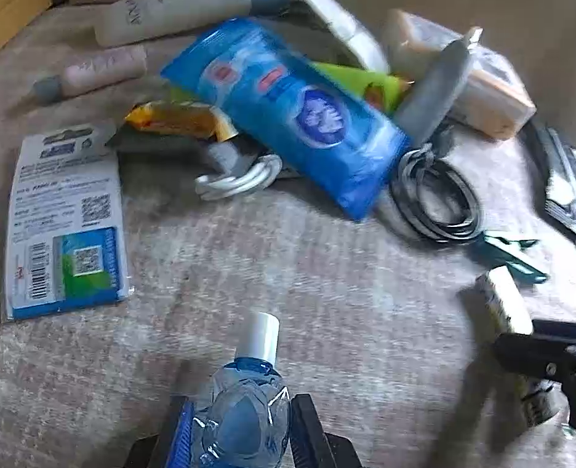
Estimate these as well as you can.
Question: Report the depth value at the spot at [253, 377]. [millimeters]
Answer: around 113mm

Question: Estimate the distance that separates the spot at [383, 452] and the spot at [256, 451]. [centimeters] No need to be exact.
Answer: around 7cm

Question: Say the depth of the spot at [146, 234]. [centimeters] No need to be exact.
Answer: around 17cm

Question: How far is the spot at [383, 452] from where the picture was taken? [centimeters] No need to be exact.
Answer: around 13cm

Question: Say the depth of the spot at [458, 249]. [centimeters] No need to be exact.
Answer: around 20cm

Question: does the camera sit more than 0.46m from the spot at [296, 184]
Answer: no

